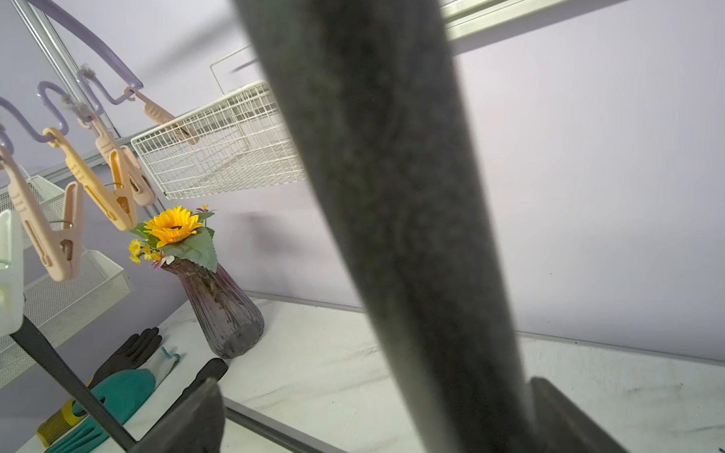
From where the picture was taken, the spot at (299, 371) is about 55.7cm away.
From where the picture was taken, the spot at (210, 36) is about 48.1cm away.
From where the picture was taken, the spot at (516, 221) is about 40.3cm away.
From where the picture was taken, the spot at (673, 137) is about 28.6cm away.
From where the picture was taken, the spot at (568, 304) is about 42.6cm away.
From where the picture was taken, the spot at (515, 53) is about 31.0cm away.
